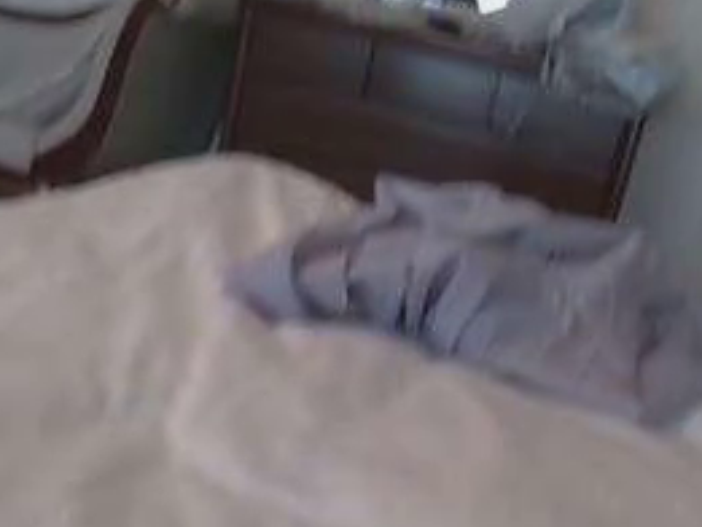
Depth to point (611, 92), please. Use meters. ~2.781 meters.
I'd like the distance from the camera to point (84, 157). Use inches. ~117.1 inches.
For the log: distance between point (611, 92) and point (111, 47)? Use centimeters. ~130.5 centimeters.
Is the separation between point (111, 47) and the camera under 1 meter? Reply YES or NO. NO.
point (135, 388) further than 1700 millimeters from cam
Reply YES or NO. NO.
